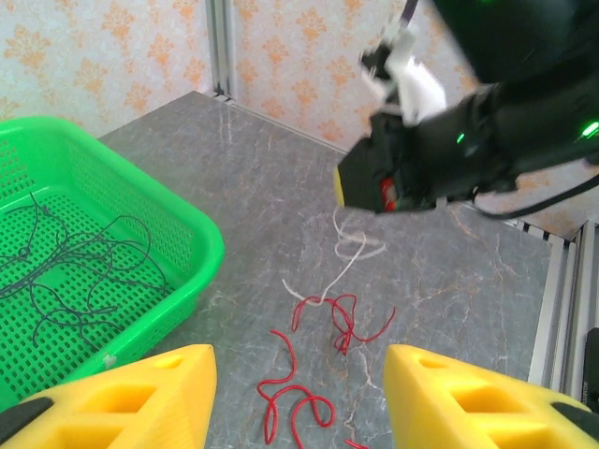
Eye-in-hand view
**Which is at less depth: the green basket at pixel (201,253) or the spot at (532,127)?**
The spot at (532,127).

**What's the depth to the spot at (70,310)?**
388 mm.

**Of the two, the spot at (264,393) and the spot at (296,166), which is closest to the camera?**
The spot at (264,393).

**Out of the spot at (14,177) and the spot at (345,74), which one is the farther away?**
The spot at (345,74).

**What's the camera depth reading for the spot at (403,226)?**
530 mm.

